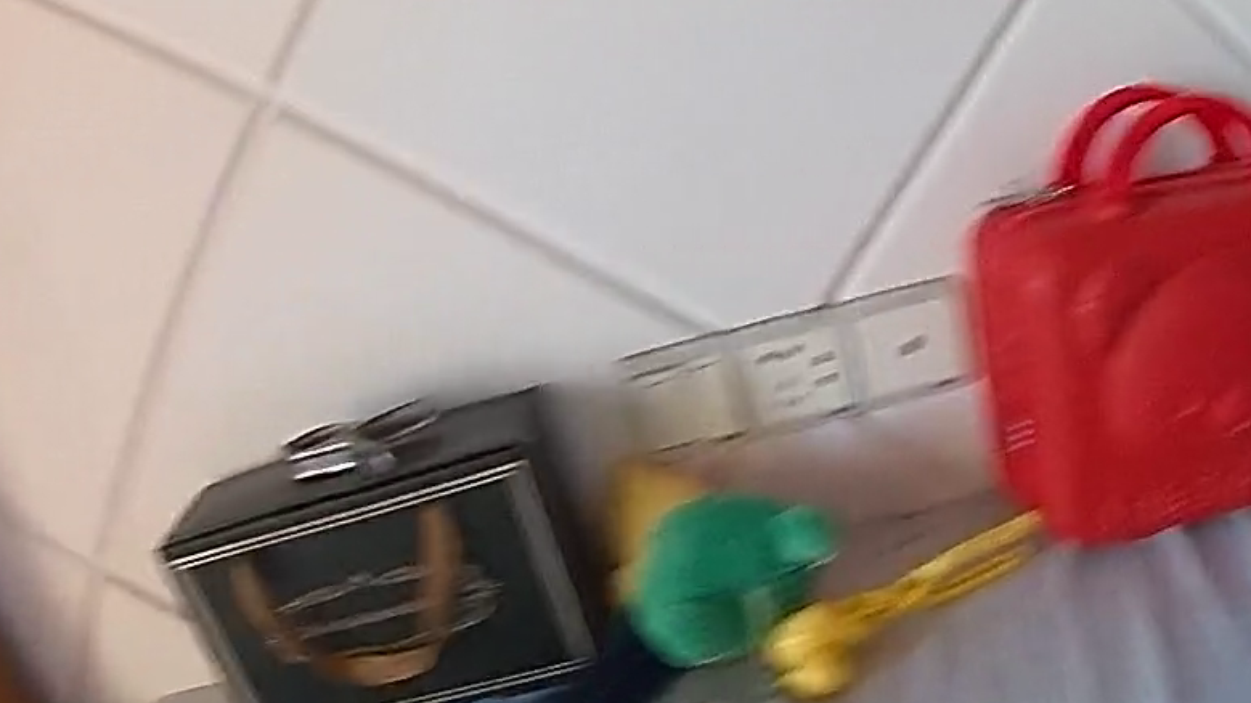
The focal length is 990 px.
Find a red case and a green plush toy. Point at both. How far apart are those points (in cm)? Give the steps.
Red case: pixel (1155, 328), depth ≈ 54.6 cm
Green plush toy: pixel (726, 567), depth ≈ 59.9 cm
Difference across the image ≈ 29.7 cm
Depth difference = 59.9 − 54.6 = 5.3 cm
Straight-line distance = √(difference across the image² + depth difference²) = √(29.7² + 5.3²) = 30.2 cm
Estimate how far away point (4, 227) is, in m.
0.60
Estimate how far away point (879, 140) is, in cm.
64.5
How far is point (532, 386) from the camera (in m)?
0.70
